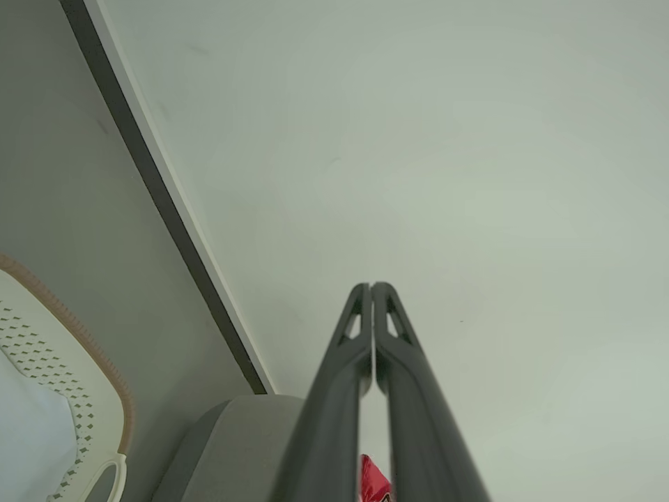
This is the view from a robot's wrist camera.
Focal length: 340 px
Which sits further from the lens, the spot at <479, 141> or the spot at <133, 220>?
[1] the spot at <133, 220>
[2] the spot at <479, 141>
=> [1]
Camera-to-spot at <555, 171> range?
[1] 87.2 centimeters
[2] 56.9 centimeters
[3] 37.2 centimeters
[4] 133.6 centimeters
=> [2]
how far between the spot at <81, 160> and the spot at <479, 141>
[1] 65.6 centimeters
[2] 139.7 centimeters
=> [1]
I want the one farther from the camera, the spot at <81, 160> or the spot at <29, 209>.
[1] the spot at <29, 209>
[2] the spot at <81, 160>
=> [2]
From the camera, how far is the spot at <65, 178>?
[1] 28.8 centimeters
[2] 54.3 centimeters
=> [2]
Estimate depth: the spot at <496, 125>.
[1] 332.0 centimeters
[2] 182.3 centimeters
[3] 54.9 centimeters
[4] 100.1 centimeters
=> [3]
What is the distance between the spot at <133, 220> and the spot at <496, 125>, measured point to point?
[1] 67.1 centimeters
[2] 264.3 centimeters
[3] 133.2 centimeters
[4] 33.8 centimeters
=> [1]
